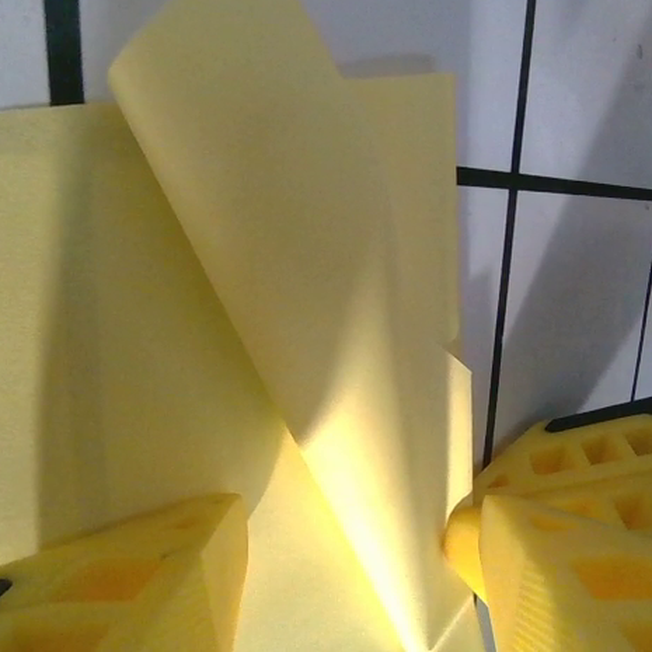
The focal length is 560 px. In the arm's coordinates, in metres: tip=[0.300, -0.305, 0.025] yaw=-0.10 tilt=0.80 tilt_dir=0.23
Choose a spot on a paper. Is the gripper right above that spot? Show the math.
Paper: pixel (271, 246)
Where the gripper would land: (319, 496)
Offset right in the image ~ -0.011 m
Offset up in the image ~ 0.046 m
Image right, in the arm's axes = (cos(yaw), sin(yaw)) = (cos(-0.10), sin(-0.10)) = (0.995, -0.100)
Image up, in the arm's axes = (-sin(yaw), cos(yaw)) = (0.100, 0.995)
Move = offset right * image right + offset up * image up = -0.011 * (0.995, -0.100) + 0.046 * (0.100, 0.995) = (-0.006, 0.047) m
New position = tip + move = (0.300, -0.305) + (-0.006, 0.047) = (0.294, -0.258) m
Distance to move = sqrt((-0.006)**2 + 0.047**2) = 0.047 m
Lined up (within 0.02 m)? 0.047 >= 0.02, so no
